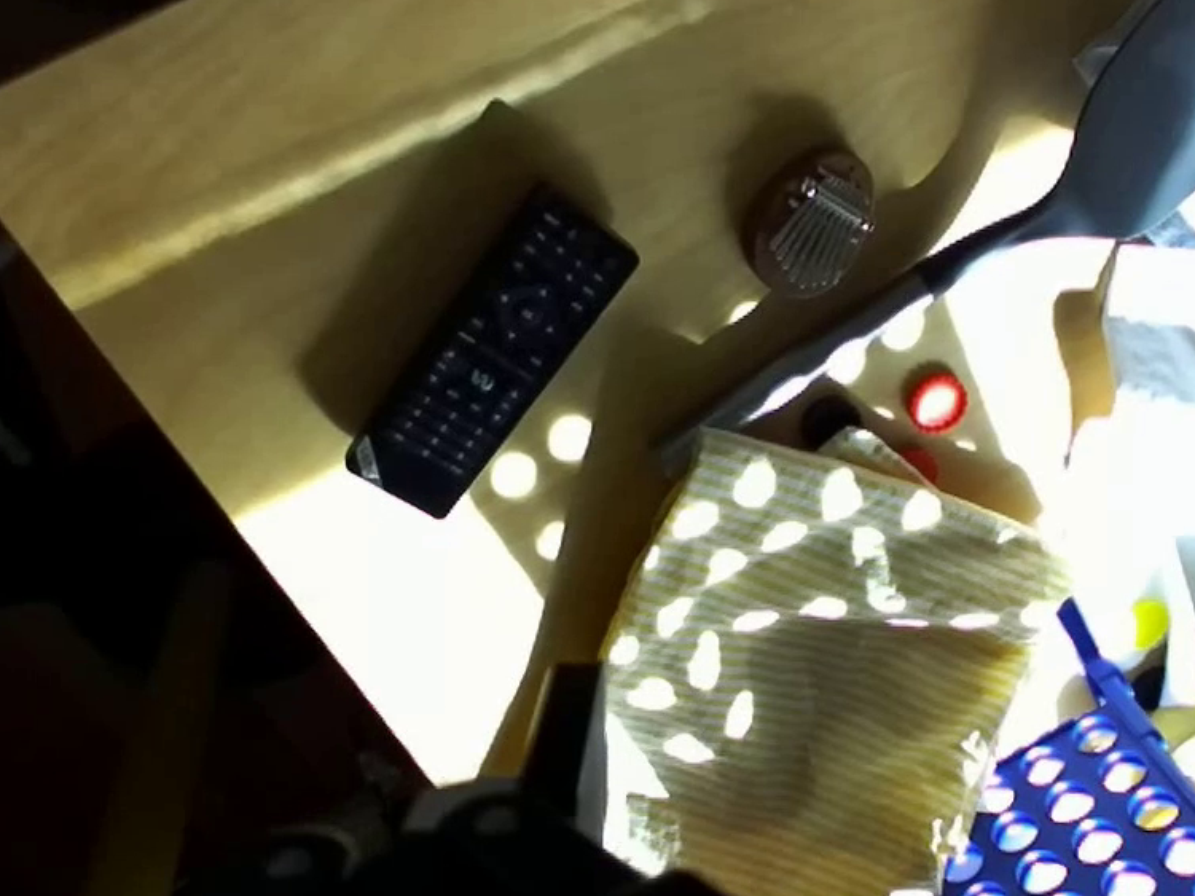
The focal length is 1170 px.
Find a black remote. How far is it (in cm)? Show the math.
Pixel: (493, 351)
Edges: (385, 490), (592, 217)
Span in the image = √((592 - 385)² + (490 - 217)²) = 343 px
Actual span ≈ 15.8 cm
Distance from the camera = focal length · actual span / span in the image = 1170 · 15.8 / 343 = 53.9 cm
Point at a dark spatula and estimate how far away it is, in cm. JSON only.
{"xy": [1138, 136], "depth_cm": 50.7}
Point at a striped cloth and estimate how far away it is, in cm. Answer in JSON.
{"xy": [797, 692], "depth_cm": 65.6}
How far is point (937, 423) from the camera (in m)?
0.608
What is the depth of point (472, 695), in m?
0.662
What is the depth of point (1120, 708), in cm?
63.3
